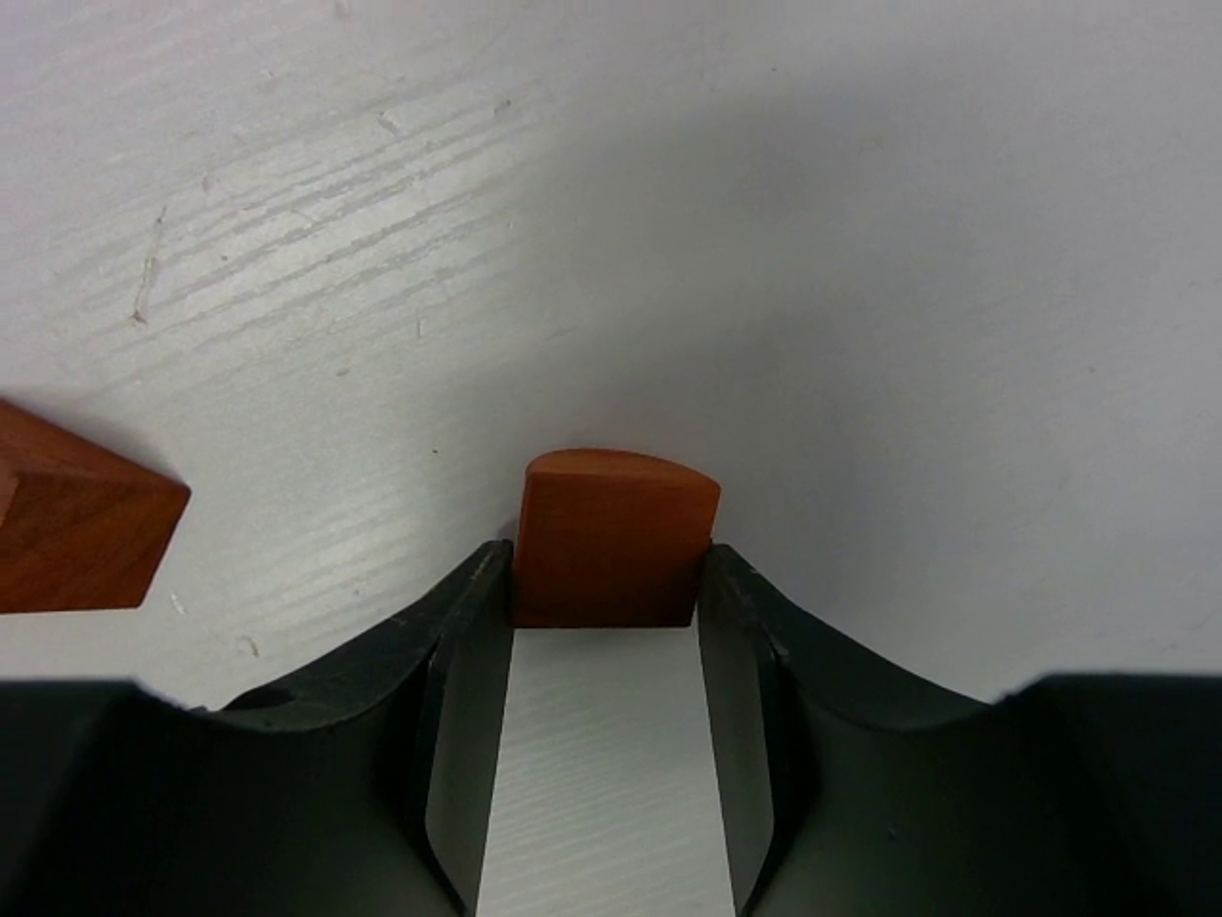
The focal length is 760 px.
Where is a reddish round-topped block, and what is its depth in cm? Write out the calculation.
Pixel: (608, 520)
Edges: (518, 538), (711, 538)
Span in pixels = 711 − 518 = 193 px
Actual span ≈ 3.5 cm
Depth = focal length × actual span ÷ span in pixels = 760 × 3.5 ÷ 193 = 13.8 cm
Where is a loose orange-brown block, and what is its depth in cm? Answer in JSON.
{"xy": [77, 520], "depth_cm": 13.0}
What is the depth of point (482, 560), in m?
0.131
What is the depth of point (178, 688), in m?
0.154
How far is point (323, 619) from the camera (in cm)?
15.2
